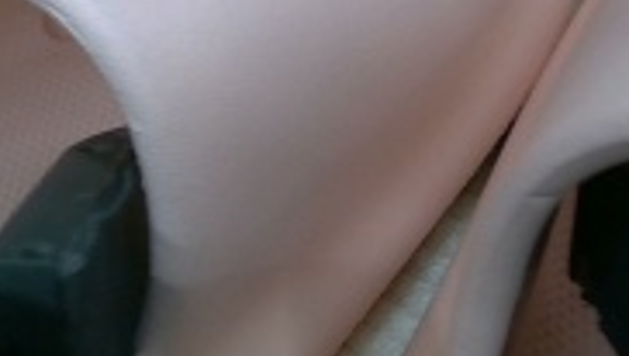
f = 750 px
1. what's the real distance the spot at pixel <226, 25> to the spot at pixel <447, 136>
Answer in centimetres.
5.1 centimetres.
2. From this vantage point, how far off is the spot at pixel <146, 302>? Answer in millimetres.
80 millimetres.
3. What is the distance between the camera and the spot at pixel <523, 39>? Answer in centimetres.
12.7 centimetres.
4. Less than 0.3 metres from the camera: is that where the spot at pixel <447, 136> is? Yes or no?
Yes.
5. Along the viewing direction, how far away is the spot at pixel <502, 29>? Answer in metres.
0.118 metres.
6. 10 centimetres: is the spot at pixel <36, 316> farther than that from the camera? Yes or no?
No.
